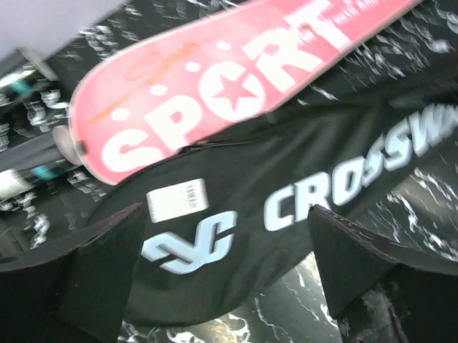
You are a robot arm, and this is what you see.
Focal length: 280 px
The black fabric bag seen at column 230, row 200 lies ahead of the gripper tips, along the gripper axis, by 9.4 cm.
